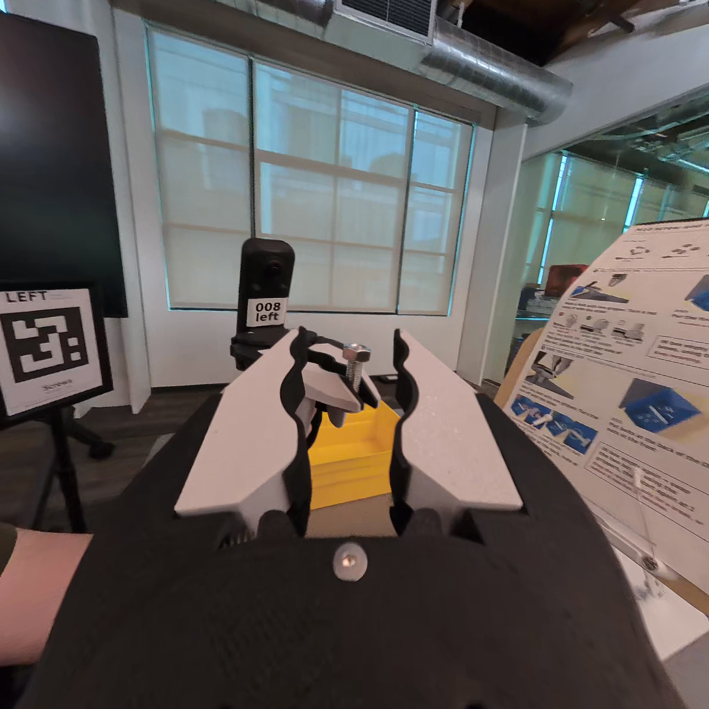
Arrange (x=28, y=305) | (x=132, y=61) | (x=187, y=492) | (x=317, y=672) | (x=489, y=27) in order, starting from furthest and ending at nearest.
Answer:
(x=489, y=27), (x=132, y=61), (x=28, y=305), (x=187, y=492), (x=317, y=672)

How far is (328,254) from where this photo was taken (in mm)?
3037

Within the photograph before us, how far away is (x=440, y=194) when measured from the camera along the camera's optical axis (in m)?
3.269

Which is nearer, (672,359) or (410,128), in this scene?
(672,359)

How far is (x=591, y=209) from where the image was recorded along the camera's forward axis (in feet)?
13.150

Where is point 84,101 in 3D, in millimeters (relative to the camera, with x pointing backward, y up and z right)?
(-1040, 883, -944)

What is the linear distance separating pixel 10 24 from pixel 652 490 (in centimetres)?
194.4

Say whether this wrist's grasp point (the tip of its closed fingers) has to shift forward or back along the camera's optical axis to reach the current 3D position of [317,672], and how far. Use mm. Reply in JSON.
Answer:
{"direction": "back", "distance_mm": 114}

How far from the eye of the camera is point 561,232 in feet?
12.918

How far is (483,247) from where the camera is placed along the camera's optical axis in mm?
3399

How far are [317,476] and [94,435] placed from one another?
186.8cm

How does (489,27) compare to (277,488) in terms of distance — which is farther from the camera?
(489,27)

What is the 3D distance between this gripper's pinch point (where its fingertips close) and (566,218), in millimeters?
4999

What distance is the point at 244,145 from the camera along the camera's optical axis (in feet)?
8.327

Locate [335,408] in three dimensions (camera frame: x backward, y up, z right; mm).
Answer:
(-232, -42, -15)

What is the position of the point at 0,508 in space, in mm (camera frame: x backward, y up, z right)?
(-1330, -688, -1584)

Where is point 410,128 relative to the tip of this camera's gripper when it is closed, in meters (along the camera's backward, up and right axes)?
(-2.830, 2.255, 0.566)

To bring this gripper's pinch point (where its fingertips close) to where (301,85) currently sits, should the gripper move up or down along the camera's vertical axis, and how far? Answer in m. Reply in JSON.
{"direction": "up", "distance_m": 2.319}

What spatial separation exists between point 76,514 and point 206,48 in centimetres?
318.5

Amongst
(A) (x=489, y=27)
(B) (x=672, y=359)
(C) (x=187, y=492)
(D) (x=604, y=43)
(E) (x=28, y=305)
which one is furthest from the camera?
(A) (x=489, y=27)

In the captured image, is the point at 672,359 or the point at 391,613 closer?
the point at 391,613

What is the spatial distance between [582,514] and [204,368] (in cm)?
309.1

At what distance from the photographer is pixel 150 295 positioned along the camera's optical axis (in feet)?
8.189

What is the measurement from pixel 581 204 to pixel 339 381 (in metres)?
5.211

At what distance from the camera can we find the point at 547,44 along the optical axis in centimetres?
277.6

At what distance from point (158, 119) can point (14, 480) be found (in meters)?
2.586

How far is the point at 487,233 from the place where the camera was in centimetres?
332.6
